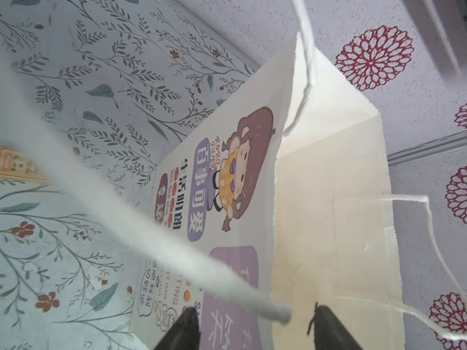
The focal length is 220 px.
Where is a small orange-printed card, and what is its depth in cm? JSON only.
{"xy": [15, 166], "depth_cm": 23.4}
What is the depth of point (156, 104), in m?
0.352
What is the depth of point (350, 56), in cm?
51.8
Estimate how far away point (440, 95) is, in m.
0.595
